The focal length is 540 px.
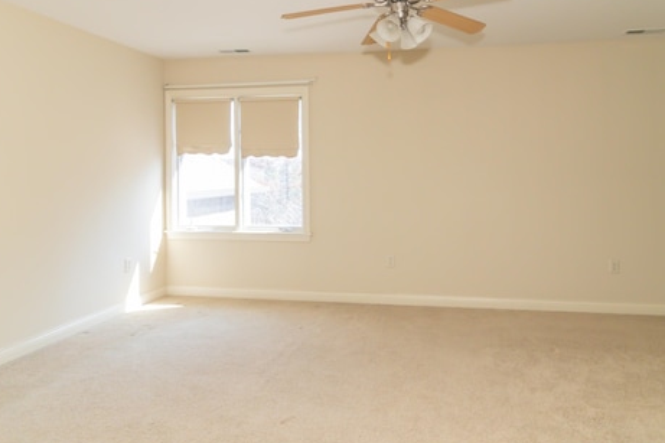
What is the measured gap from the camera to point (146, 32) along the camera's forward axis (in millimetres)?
4394

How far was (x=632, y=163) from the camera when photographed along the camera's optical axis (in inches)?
192

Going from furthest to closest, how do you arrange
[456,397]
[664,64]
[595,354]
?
[664,64], [595,354], [456,397]

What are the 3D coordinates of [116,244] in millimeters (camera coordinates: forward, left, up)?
(4871, 1957, -205)

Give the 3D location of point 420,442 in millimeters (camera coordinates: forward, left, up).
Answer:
(2636, -417, -1047)

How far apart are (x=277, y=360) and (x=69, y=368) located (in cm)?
136

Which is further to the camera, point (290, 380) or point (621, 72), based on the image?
point (621, 72)

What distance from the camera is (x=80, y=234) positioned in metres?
4.40

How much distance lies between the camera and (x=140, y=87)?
17.0 feet

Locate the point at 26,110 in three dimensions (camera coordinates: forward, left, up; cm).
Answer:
(380, 219, 80)

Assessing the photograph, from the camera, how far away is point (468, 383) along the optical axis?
3.34 metres

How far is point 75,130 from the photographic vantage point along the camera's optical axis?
4.30 metres

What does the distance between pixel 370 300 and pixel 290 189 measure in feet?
4.49

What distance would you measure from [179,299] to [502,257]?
3.21 metres

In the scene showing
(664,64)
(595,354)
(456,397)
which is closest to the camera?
(456,397)

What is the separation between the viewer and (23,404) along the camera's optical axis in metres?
3.04

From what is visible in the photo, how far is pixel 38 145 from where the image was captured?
12.9 feet

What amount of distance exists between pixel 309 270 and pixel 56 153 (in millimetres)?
2543

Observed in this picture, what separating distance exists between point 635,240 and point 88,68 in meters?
5.00

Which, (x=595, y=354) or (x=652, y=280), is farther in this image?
(x=652, y=280)

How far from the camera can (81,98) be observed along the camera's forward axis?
4345 mm

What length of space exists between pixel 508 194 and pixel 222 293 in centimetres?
300
